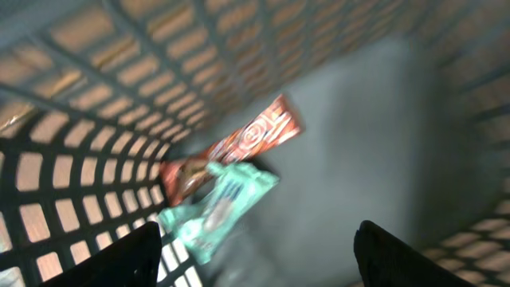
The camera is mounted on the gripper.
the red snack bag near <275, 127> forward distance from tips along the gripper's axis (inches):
7.9
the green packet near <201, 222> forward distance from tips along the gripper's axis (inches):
5.4
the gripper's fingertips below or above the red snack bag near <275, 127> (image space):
below
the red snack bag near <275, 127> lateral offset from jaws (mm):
20 right
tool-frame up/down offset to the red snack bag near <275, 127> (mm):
40 down
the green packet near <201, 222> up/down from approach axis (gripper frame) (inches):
4.8 down
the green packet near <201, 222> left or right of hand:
left
